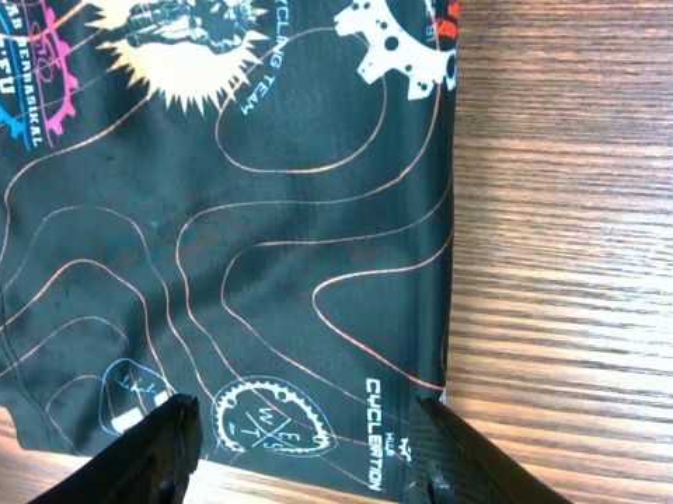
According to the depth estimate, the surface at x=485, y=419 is 16 centimeters from the camera.
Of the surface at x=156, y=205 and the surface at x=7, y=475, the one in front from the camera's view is the surface at x=156, y=205.
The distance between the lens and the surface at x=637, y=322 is 13 centimeters.
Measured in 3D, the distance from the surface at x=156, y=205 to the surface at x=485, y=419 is 13 centimeters.
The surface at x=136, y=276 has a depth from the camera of 15 centimeters.
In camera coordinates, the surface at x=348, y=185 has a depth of 12 centimeters.
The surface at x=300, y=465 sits 16 centimeters from the camera.
